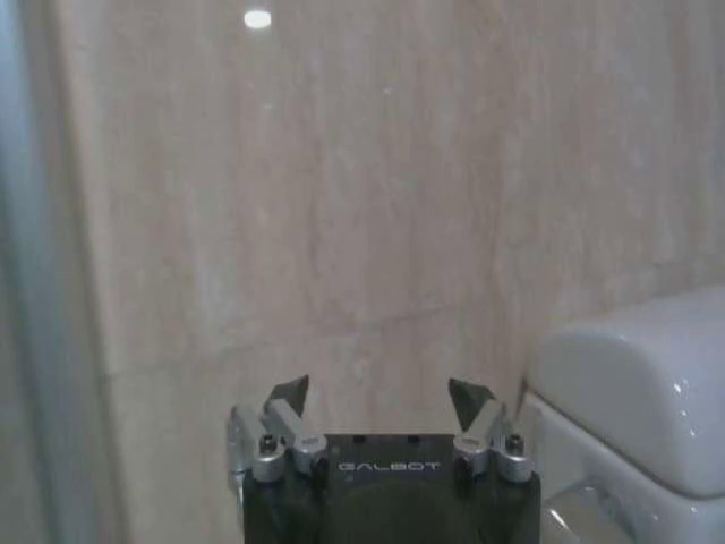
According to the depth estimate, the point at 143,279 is thirty-one centimetres from the camera.
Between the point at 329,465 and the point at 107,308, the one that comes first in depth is the point at 329,465.
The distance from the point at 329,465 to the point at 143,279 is twenty-five centimetres.
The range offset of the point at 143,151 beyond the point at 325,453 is eighteen centimetres.
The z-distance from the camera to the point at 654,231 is forty-one centimetres.
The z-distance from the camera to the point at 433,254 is thirty-six centimetres.
